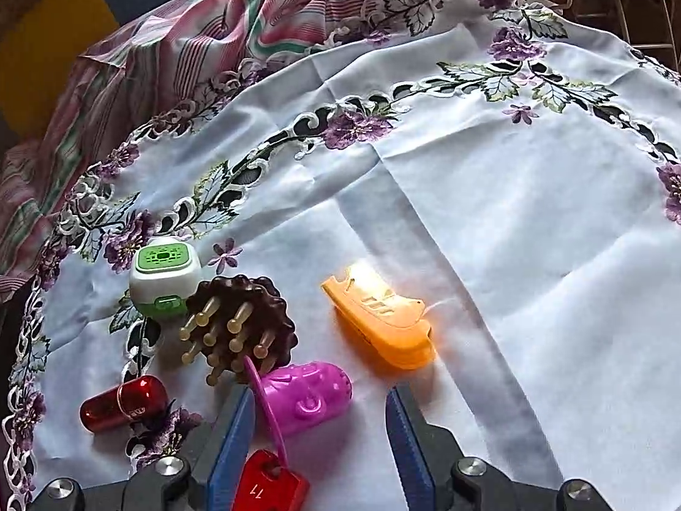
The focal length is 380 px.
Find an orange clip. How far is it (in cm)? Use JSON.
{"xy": [380, 316], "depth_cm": 18.1}
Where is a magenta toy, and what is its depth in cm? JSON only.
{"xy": [305, 396], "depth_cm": 16.6}
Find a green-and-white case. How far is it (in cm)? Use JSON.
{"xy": [161, 274], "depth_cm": 22.1}
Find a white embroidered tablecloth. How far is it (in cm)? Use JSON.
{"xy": [541, 233], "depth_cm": 19.5}
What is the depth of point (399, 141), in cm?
27.1
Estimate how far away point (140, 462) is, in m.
0.200
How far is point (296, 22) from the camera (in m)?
0.348
